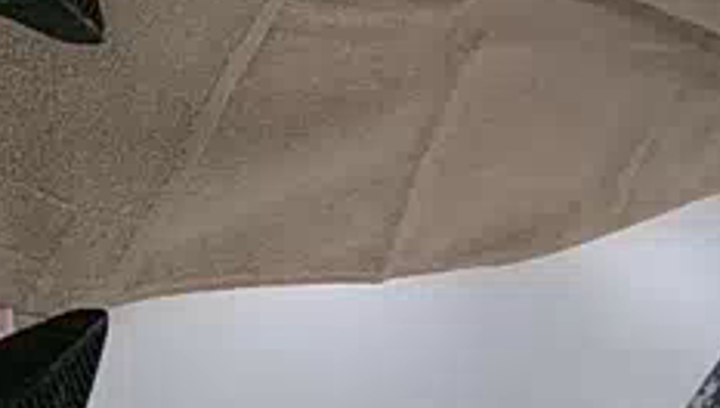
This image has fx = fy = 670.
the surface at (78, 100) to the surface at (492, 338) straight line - 0.363m.
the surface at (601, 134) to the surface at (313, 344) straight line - 0.235m.
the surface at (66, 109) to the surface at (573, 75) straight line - 0.287m.
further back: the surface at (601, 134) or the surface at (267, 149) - The surface at (601, 134).
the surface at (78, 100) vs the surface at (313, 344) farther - The surface at (313, 344).
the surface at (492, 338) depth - 0.525m.
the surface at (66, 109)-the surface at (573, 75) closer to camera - The surface at (66, 109).
